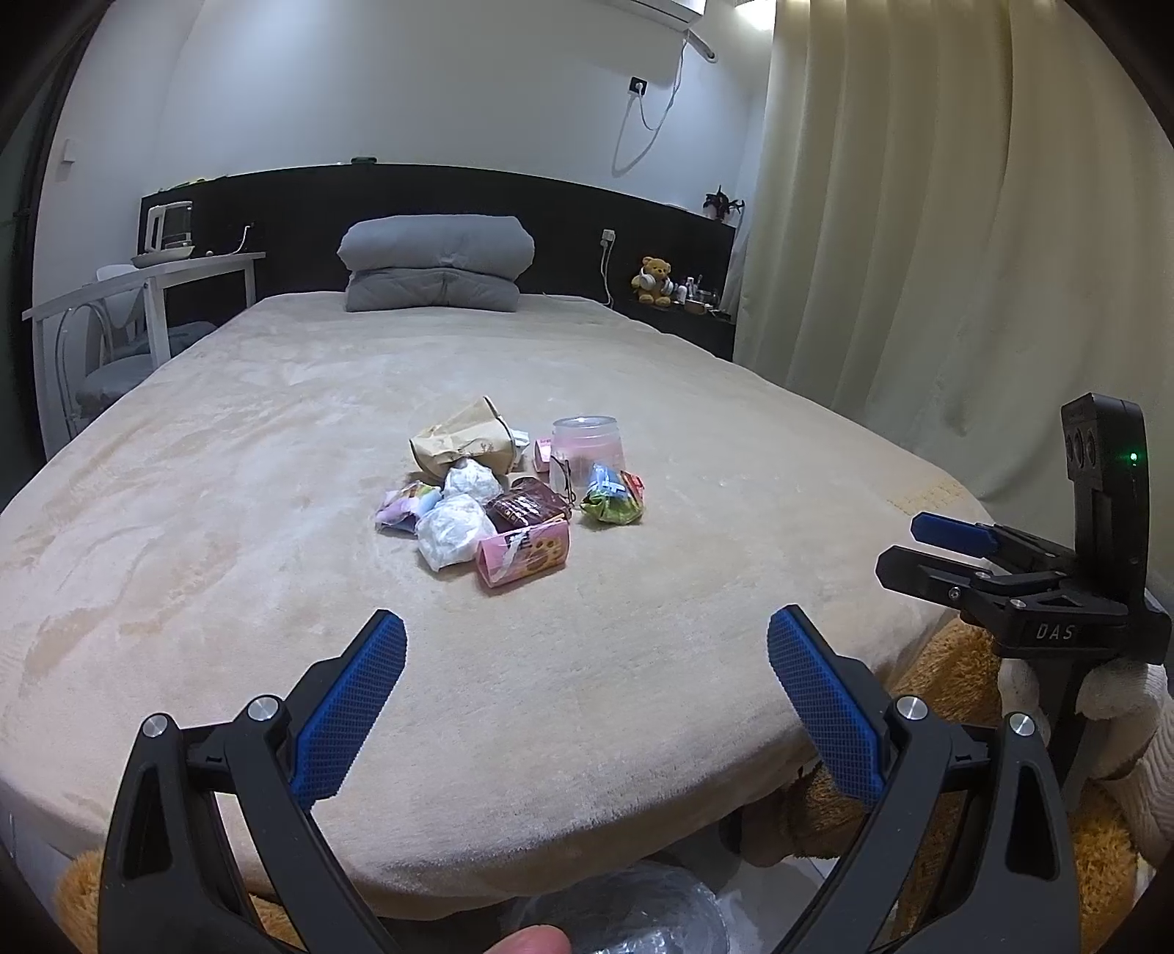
Which way does the pink carton seen at (515,555) need to move relative to the camera to reach the teddy bear seen at (654,286), farther or closer? Return JSON.
Answer: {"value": "farther"}
In image coordinates, must the teddy bear seen at (654,286) move up or down to reach the pink carton seen at (515,555)? Return JSON.
Answer: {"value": "down"}
